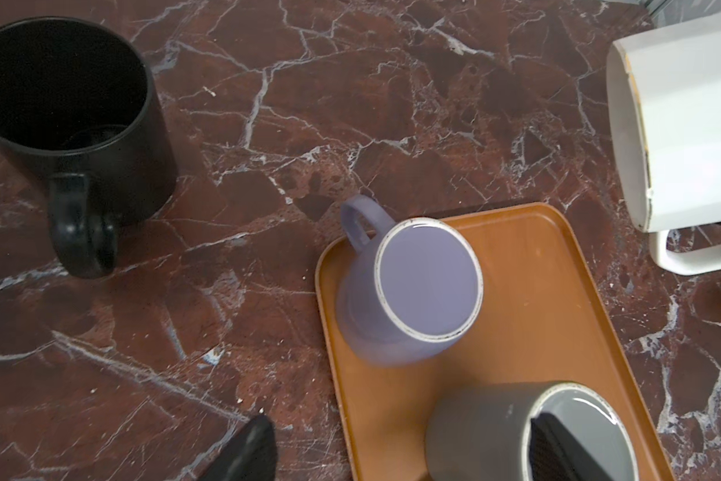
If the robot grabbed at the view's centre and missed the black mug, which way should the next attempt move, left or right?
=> Left
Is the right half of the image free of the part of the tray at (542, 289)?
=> No
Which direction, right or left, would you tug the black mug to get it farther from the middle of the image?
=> Left
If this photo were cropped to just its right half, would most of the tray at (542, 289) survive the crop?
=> Yes
